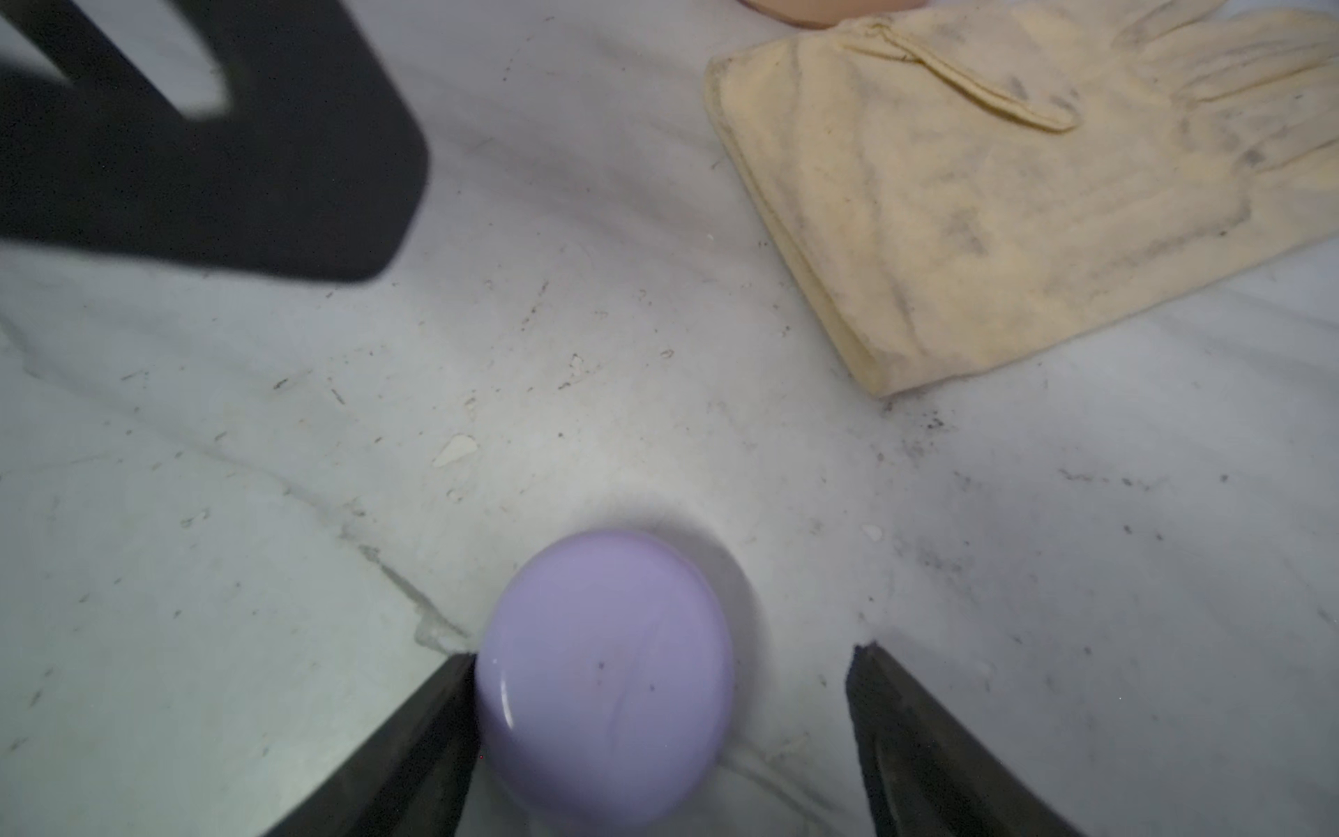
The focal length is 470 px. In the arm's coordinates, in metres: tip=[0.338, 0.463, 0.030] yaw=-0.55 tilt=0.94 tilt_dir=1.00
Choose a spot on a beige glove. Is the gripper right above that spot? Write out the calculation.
Beige glove: at (1006, 172)
Where the gripper would land: (655, 672)
Error right in the image ≈ 0.120 m
Error up in the image ≈ 0.138 m
Image right, in the arm's axes = (cos(yaw), sin(yaw)) = (cos(-0.55), sin(-0.55)) = (0.853, -0.523)
Image up, in the arm's axes = (-sin(yaw), cos(yaw)) = (0.523, 0.853)
Move = error right × image right + error up × image up = 0.120 × (0.853, -0.523) + 0.138 × (0.523, 0.853) = (0.175, 0.055) m
New position = tip + move = (0.338, 0.463) + (0.175, 0.055) = (0.513, 0.518) m
Distance to move = √(0.175² + 0.055²) = 0.183 m
Lined up (within 0.02 m)? 0.183 ≥ 0.02, so no
